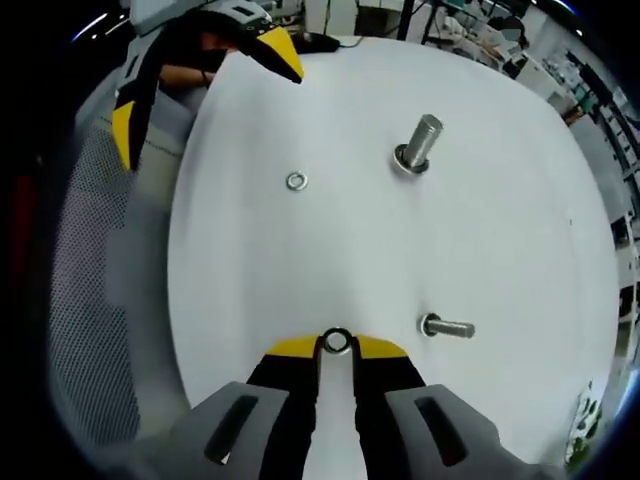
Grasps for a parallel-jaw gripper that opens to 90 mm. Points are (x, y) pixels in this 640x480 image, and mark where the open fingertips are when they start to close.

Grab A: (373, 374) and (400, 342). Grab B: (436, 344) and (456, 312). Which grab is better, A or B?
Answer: B

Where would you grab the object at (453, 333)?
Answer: [[429, 357], [459, 297]]

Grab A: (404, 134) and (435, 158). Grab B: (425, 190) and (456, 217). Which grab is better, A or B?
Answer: A

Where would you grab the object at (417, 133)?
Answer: [[398, 135], [440, 160]]

